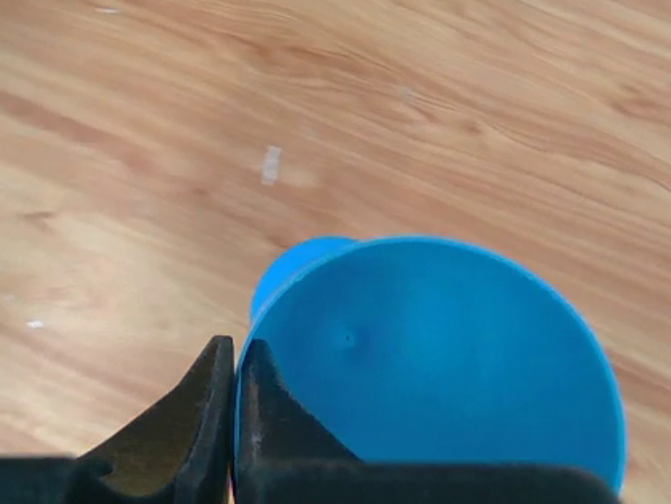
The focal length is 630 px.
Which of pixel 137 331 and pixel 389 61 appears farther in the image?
pixel 389 61

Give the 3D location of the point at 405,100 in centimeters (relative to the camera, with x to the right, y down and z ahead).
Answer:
(4.5, -10.0, 42.5)

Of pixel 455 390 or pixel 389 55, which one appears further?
pixel 389 55

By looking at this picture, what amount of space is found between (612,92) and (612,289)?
131mm

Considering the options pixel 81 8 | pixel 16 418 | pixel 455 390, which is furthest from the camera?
pixel 81 8

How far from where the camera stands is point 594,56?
0.438 meters

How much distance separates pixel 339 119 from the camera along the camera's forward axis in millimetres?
420

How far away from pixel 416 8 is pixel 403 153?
0.100 m

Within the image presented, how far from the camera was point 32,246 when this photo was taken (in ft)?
1.294

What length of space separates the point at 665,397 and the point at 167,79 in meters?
0.383

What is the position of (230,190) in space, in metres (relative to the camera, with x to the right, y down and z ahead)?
(-0.070, -0.041, 0.409)

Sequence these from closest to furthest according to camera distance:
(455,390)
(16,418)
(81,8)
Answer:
(455,390)
(16,418)
(81,8)

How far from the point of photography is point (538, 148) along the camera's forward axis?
16.85 inches

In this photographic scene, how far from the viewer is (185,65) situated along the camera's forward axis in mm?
417

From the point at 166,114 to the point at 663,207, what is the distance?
0.332m

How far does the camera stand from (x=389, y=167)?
1.374ft

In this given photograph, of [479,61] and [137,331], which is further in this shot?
[479,61]

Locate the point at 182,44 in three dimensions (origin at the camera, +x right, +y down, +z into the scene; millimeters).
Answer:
(-104, -141, 418)

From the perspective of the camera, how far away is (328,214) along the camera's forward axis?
412mm

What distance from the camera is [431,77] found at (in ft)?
1.405

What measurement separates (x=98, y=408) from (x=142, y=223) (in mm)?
123

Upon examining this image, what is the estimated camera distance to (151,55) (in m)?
0.416

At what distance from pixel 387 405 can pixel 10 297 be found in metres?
0.311
